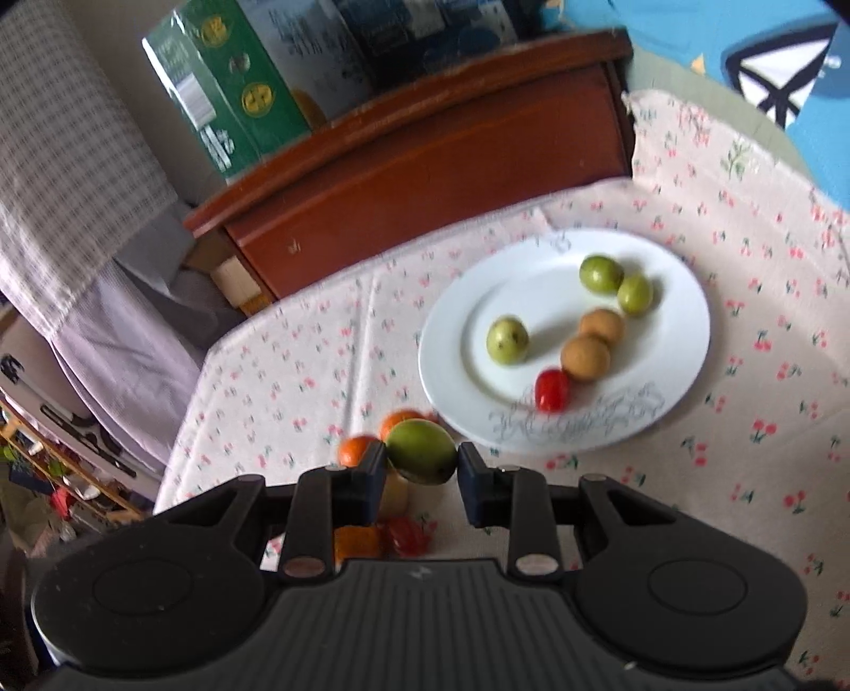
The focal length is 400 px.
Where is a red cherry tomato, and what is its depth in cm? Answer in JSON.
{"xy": [553, 382], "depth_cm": 21.0}
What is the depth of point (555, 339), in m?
0.254
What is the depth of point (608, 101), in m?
0.296
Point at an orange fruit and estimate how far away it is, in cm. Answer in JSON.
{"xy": [346, 447], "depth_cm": 24.1}
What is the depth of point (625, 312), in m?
0.233
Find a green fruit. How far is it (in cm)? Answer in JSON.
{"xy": [420, 449], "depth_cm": 14.1}
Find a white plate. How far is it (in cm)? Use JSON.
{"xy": [485, 399], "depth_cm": 24.1}
